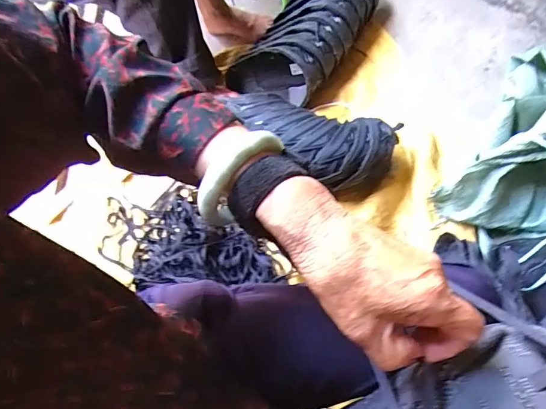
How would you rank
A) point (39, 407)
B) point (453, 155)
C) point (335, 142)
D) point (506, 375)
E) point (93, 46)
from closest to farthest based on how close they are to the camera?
point (39, 407), point (506, 375), point (93, 46), point (335, 142), point (453, 155)

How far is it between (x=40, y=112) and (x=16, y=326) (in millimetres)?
126

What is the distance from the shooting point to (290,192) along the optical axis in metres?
0.253

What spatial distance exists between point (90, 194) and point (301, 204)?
0.830 metres

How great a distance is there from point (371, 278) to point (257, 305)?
0.184 m

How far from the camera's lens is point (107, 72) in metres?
0.281

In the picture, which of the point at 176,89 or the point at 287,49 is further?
the point at 287,49

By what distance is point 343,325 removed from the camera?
0.241 meters

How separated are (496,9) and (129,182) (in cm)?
104.0

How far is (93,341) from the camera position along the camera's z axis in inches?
9.57

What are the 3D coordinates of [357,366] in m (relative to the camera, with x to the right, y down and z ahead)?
(0.077, 0.147, 0.348)

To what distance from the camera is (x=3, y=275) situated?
214 millimetres

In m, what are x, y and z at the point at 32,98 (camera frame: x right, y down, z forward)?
(-0.137, -0.060, 0.264)

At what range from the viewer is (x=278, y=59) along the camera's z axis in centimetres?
96.4

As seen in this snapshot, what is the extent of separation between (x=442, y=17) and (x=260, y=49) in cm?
53.4

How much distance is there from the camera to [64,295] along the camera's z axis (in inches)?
9.34

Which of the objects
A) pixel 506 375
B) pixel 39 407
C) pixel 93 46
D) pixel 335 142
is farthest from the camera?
pixel 335 142

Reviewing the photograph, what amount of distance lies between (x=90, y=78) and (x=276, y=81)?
77.7cm

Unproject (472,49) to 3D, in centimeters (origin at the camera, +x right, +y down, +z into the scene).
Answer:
(52.4, -40.5, 103.5)

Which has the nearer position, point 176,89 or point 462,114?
point 176,89

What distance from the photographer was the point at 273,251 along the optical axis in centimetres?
85.7

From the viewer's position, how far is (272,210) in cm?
25.0

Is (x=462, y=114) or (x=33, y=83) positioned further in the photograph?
(x=462, y=114)
